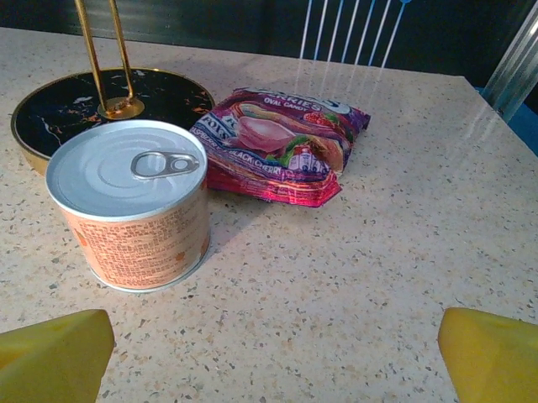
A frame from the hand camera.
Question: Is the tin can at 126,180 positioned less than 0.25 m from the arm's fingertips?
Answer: Yes.

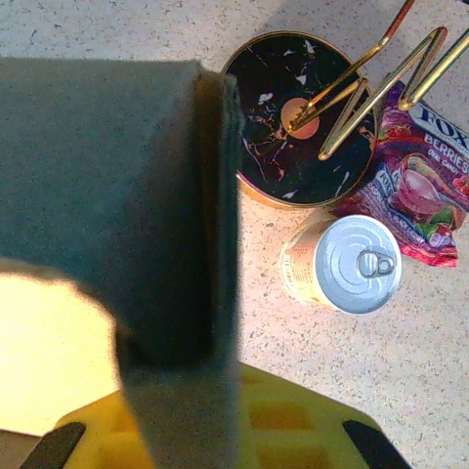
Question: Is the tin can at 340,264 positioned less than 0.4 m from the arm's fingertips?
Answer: Yes.

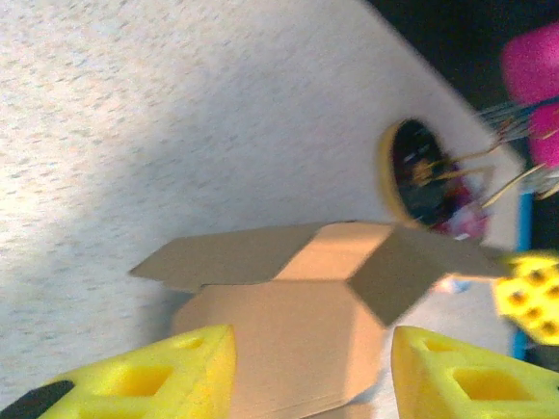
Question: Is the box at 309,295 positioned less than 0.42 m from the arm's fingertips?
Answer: Yes.

